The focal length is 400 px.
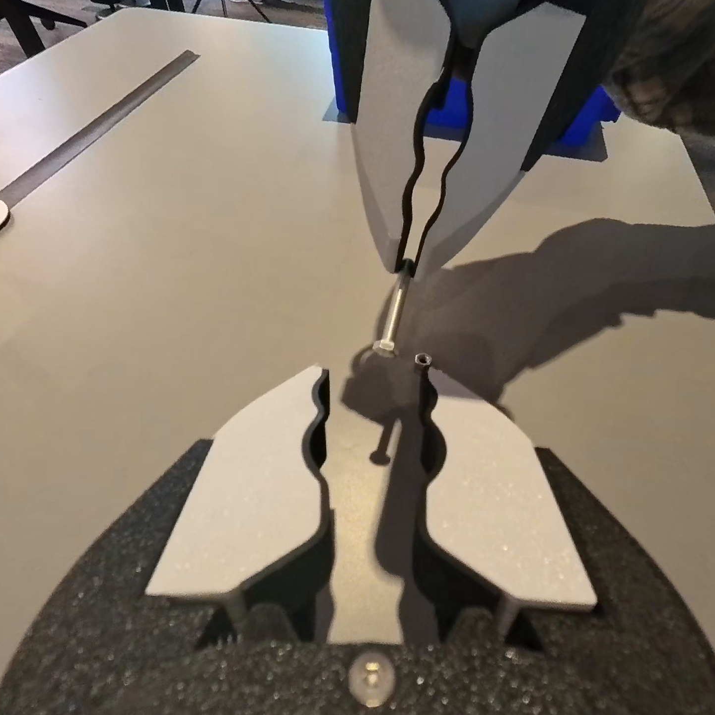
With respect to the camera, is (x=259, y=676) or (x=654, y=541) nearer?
(x=259, y=676)

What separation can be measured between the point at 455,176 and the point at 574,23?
0.162ft

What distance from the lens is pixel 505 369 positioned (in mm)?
249

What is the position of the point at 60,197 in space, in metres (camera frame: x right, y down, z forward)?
(-0.246, -0.129, 0.363)

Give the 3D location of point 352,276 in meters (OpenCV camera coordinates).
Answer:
(-0.003, -0.057, 0.304)

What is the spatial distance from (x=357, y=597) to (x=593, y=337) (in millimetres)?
224

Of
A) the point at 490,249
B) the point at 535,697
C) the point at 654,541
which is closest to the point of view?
the point at 535,697

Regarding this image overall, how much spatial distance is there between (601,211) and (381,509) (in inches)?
13.21

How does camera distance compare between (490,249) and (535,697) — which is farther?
(490,249)

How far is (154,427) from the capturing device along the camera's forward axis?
22.3 centimetres

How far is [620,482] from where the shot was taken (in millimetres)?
201

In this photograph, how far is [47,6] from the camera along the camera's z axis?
10.265 feet

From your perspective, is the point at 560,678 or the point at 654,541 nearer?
the point at 560,678

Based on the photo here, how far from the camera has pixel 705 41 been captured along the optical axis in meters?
0.201

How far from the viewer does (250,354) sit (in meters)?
0.257

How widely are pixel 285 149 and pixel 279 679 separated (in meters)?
0.449

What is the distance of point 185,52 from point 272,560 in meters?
0.690

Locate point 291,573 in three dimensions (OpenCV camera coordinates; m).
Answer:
(-0.011, 0.037, 0.064)

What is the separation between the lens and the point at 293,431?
9.6cm

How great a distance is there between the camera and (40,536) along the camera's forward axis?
7.31 inches

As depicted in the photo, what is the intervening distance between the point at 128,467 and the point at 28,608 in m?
0.069

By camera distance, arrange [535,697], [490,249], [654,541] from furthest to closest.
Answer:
[490,249], [654,541], [535,697]

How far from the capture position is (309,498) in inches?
3.02
